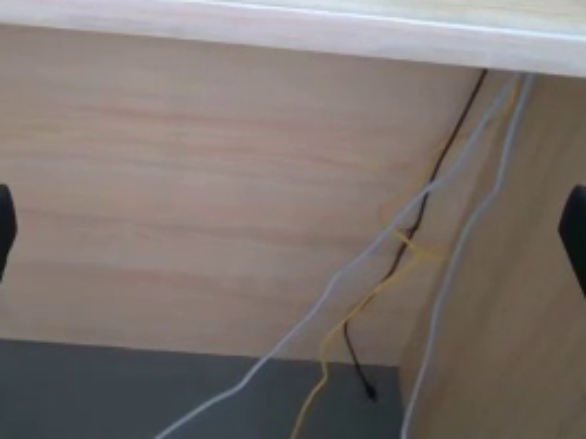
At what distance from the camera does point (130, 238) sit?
1.07 metres

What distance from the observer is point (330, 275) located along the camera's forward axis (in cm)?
114.4

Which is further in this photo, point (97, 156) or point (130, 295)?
point (130, 295)

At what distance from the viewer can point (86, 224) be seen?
1046 mm

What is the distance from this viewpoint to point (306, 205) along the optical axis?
1039mm

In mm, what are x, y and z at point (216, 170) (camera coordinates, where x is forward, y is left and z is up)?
(985, 106, 64)

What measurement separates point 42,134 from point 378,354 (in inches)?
27.01

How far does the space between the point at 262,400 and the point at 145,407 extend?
19.7cm

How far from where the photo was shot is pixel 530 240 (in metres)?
0.85

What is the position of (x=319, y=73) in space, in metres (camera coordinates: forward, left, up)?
(0.891, -0.030, 0.174)

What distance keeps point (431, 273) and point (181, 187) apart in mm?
411

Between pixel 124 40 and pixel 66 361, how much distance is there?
0.63m

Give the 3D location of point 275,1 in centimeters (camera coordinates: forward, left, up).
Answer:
(27.2, 0.7, 8.0)

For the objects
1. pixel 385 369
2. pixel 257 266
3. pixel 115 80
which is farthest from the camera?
pixel 385 369

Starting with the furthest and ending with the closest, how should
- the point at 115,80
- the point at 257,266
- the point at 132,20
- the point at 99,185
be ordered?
the point at 257,266 > the point at 99,185 > the point at 115,80 > the point at 132,20

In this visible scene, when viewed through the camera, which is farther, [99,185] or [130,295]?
[130,295]

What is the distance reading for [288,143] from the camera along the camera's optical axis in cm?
96.1

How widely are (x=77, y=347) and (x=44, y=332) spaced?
0.218ft

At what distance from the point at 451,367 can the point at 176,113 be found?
1.738 feet

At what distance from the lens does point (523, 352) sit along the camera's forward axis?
839mm

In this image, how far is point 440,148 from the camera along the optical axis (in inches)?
38.43

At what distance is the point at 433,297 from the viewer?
45.17 inches

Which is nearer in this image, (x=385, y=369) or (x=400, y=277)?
(x=400, y=277)
